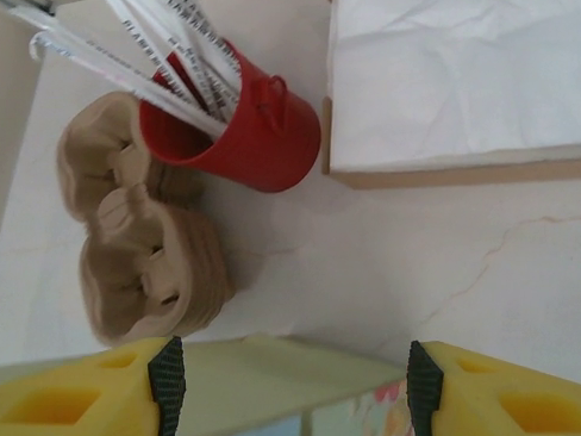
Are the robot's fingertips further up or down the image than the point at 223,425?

up

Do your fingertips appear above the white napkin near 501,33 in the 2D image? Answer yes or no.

no

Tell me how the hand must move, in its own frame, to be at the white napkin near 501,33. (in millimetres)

right by 131 mm; up by 31 mm; forward by 241 mm

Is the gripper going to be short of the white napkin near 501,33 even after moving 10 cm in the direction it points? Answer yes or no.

yes

